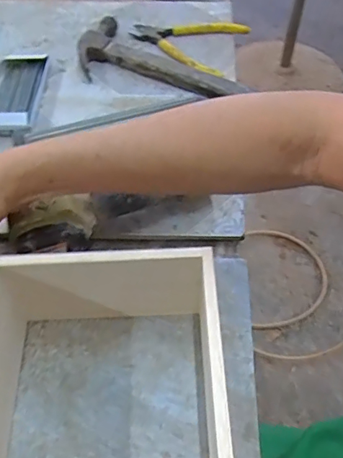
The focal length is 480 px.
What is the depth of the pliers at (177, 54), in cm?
62.7
